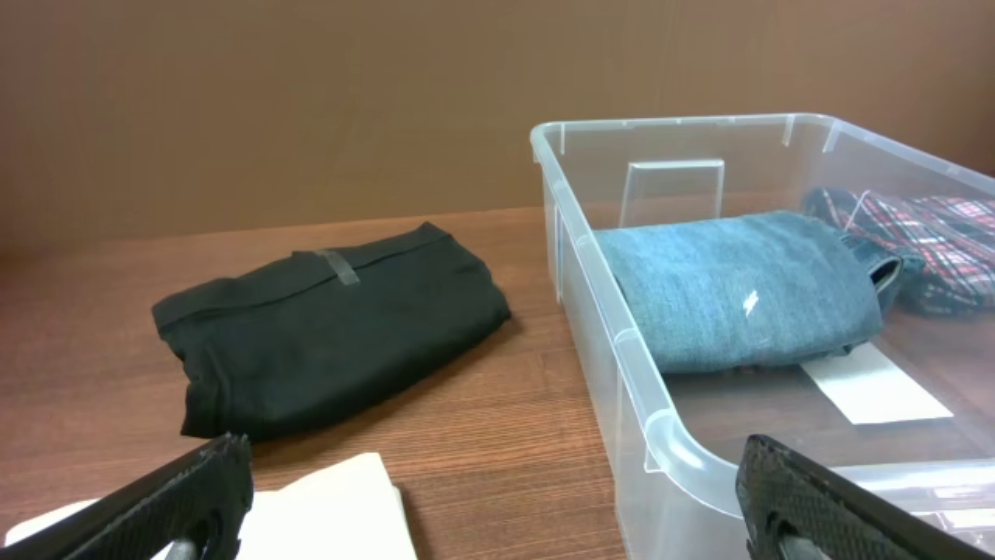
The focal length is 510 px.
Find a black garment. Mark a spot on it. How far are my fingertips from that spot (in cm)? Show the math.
Where the fingertips would meet: pixel (494, 459), depth ≈ 9.5 cm
Black garment: pixel (302, 343), depth ≈ 34.4 cm
Ahead = object depth − fingertip depth = 34.4 − 9.5 = 24.9 cm
Right of the fingertips ≈ -13.4 cm
Down from the fingertips ≈ 0.8 cm
Total distance = √(ahead² + right² + down²) = √(24.9² + (-13.4)² + 0.8²) = 28.3 cm
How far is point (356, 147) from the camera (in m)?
0.567
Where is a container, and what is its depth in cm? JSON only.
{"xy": [644, 171], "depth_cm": 46.6}
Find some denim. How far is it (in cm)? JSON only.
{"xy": [762, 288], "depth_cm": 34.5}
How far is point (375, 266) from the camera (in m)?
0.422
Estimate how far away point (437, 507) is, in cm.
27.8
